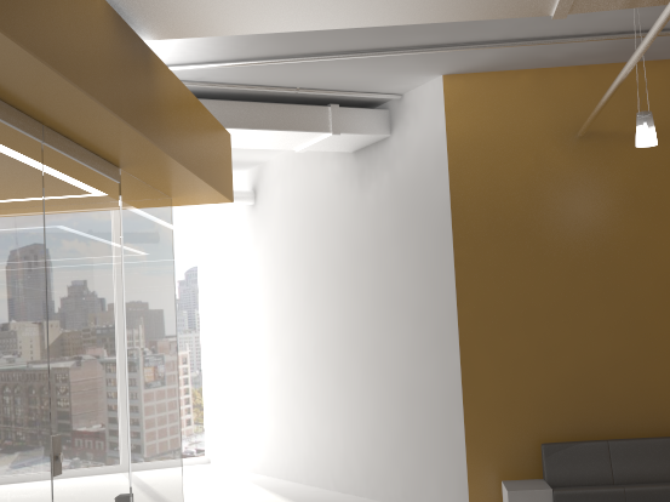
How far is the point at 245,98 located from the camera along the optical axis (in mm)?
11596

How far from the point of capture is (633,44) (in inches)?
401

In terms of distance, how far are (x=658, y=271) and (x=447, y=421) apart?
2.60 m

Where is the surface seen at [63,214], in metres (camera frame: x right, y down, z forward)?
(-1.80, -0.24, 7.17)

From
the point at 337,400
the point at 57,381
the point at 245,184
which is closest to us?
the point at 57,381

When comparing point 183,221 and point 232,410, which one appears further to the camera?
point 183,221

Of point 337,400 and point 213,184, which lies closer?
point 213,184

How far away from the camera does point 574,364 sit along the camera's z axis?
34.9 feet

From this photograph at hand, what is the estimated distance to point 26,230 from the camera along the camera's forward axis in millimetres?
6470

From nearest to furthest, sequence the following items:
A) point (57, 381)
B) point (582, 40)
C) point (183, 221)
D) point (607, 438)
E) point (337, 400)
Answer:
1. point (57, 381)
2. point (582, 40)
3. point (607, 438)
4. point (337, 400)
5. point (183, 221)

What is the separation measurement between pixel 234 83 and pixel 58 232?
423cm

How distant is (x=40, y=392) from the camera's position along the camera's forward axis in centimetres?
654

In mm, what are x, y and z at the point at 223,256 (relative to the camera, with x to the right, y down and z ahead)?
(-1772, 88, 17127)

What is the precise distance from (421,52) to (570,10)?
104 inches

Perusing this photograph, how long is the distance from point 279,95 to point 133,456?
4.59 m

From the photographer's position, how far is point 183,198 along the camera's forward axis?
33.9 ft

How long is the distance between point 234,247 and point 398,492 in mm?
5913

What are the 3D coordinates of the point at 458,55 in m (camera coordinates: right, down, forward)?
(1.18, -1.87, 10.27)

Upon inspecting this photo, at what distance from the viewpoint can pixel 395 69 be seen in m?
10.7

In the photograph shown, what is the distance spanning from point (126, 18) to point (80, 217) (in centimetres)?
140

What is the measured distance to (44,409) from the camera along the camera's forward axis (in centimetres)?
659

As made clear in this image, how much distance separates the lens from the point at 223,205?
17097mm
